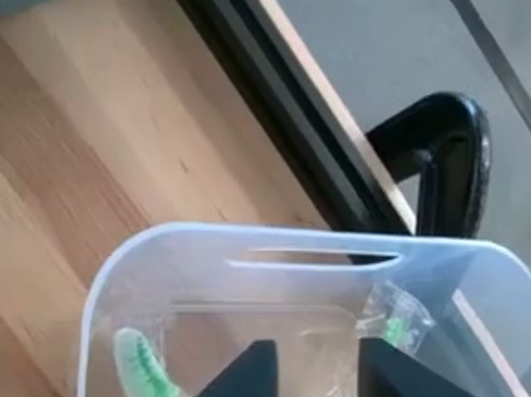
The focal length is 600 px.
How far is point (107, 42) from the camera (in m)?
0.221
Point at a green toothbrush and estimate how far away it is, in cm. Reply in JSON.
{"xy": [145, 374], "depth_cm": 18.9}
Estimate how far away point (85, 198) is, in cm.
20.7
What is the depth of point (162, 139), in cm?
22.4
